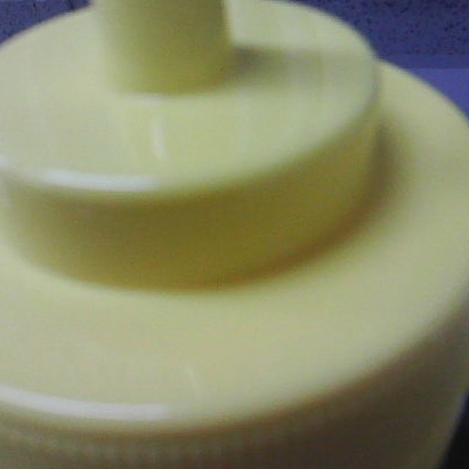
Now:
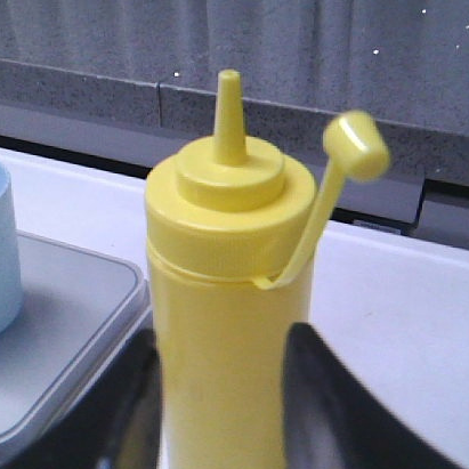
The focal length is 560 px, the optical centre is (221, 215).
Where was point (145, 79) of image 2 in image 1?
out of view
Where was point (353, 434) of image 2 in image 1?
on the gripper
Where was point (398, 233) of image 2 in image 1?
hidden
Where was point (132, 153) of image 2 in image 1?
hidden
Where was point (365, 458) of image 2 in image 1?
on the gripper
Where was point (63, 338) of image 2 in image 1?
out of view
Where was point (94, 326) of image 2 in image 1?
hidden
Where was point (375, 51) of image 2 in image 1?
out of view
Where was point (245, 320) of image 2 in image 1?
out of view
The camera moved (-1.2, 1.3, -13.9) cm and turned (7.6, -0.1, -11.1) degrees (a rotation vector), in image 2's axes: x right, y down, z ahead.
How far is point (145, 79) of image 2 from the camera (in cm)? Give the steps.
Match in image 1: out of view, so can't triangulate
Depth by eye ≈ 49.3 cm
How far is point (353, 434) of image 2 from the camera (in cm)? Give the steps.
Match in image 1: it moves with the camera, so can't triangulate
Depth by eye ≈ 7.5 cm
